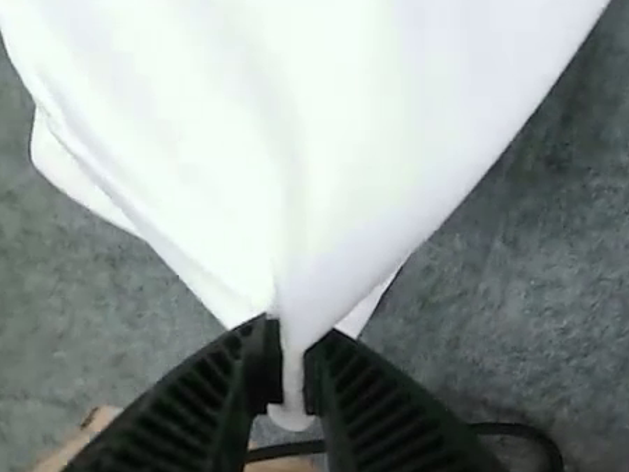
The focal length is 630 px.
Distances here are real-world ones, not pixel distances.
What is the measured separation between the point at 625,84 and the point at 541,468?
0.420 ft

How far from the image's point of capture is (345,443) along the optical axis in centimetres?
9.8

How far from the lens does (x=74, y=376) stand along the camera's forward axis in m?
0.210

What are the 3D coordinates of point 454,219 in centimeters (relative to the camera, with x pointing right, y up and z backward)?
(4.2, 0.5, -18.8)

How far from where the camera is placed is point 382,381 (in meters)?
0.111

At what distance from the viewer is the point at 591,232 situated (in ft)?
0.616

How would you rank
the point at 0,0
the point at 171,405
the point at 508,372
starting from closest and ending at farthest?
the point at 171,405 < the point at 0,0 < the point at 508,372

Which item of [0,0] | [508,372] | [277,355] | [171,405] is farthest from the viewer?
[508,372]

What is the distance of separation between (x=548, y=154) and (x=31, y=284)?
0.528 ft

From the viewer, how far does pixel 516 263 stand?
19.2 cm

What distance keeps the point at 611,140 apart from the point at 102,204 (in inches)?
5.83

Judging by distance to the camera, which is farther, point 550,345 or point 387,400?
point 550,345

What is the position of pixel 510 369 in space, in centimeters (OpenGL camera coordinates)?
(6.3, -4.3, -20.3)

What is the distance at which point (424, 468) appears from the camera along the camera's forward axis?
9.1 cm

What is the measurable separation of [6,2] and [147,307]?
95mm

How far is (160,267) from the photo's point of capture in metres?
0.197

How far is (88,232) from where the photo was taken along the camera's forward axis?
19.4 centimetres

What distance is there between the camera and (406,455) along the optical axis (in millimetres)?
93

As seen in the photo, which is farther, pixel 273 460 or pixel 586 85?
pixel 273 460

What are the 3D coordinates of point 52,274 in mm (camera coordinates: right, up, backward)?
(-81, -12, -199)

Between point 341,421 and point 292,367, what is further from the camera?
point 292,367

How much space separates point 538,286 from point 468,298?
21 millimetres
